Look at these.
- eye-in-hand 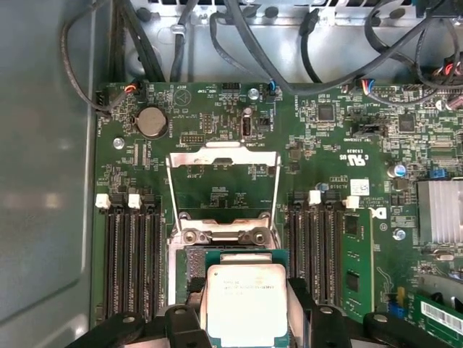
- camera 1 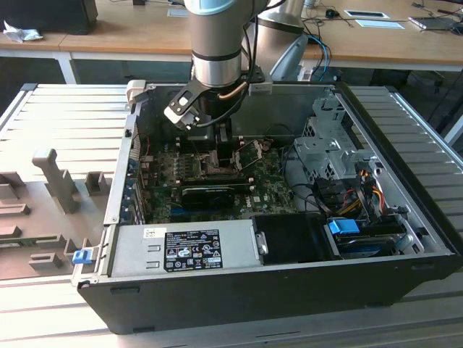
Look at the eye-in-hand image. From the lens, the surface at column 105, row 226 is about 0.19 metres away.
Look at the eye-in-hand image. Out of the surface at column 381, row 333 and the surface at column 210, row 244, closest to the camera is the surface at column 381, row 333.
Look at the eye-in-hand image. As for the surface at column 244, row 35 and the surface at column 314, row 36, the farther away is the surface at column 314, row 36.
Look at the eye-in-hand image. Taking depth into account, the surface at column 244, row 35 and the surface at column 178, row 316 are 0.14 metres apart.
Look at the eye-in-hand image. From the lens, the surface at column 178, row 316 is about 0.10 metres away.
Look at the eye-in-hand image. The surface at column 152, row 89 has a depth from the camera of 0.20 metres.
